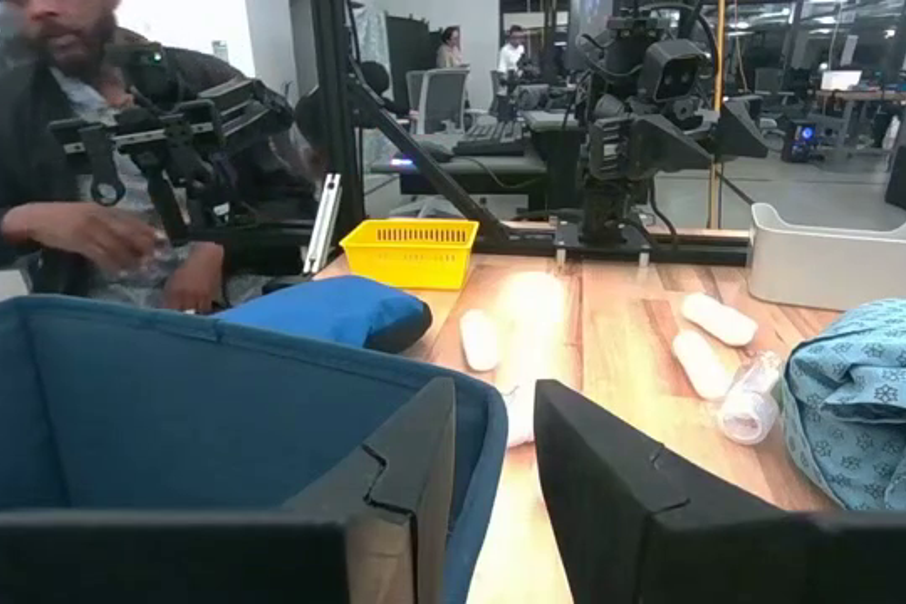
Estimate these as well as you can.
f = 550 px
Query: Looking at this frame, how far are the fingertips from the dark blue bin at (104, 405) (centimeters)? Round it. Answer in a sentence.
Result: Right now, the dark blue bin at (104, 405) is 25 cm from the gripper tips.
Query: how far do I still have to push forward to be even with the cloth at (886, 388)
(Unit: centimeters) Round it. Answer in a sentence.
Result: The gripper's remaining advance to be level with the cloth at (886, 388) is 14 cm.
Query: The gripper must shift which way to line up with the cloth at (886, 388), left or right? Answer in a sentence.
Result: With respect to the fingers, the cloth at (886, 388) is located on the right.
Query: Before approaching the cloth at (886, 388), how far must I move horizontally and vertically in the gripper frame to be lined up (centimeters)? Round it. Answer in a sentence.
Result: The sideways and vertical offset from the gripper's axis to the cloth at (886, 388) is 20 cm to the right and 7 cm down.
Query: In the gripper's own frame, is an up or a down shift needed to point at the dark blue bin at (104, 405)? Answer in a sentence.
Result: In the end effector's frame, pointing straight at the dark blue bin at (104, 405) requires the gripper to move down.
